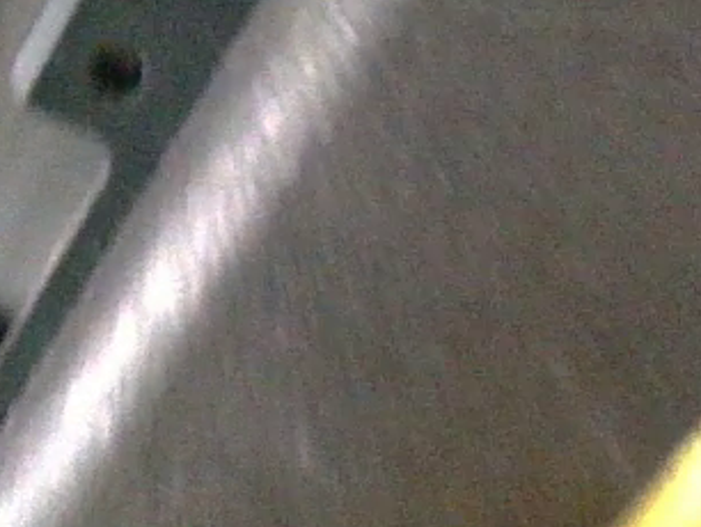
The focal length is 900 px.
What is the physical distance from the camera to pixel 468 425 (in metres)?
0.05

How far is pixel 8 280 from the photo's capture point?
0.06 metres

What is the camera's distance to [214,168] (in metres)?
0.04

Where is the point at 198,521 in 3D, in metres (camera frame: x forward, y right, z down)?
(0.049, -0.008, 0.014)

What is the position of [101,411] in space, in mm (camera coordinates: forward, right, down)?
(46, -13, 8)

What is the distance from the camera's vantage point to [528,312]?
46 mm

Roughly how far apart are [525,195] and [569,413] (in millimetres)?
13

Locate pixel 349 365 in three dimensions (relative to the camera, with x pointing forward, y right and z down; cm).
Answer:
(4.6, 0.0, 0.5)

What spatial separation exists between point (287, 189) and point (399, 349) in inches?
0.41

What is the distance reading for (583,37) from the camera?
0.04 metres

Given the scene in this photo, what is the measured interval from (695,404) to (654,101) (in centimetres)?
1.8

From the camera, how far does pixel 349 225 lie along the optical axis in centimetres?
4.3

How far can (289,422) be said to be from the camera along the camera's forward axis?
4.7 cm

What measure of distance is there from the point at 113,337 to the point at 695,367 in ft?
0.10

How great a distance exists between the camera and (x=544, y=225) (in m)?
0.04

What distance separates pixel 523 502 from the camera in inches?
2.02
